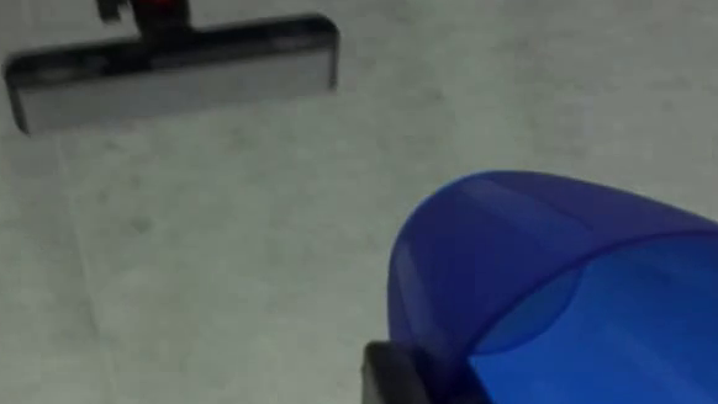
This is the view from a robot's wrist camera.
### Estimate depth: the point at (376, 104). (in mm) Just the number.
990

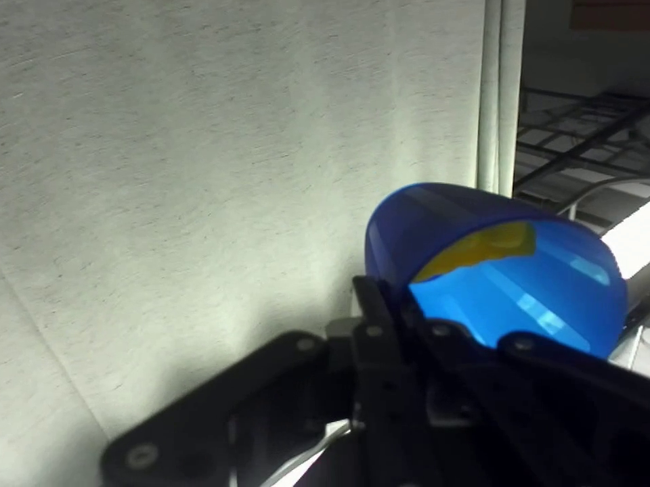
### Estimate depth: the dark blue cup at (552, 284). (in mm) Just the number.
185

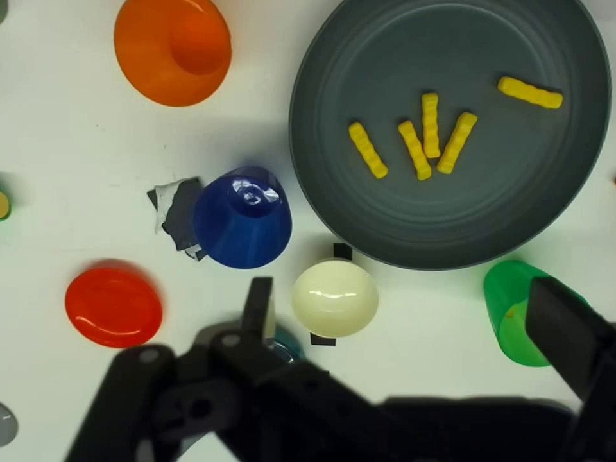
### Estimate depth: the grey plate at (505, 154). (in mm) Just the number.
406

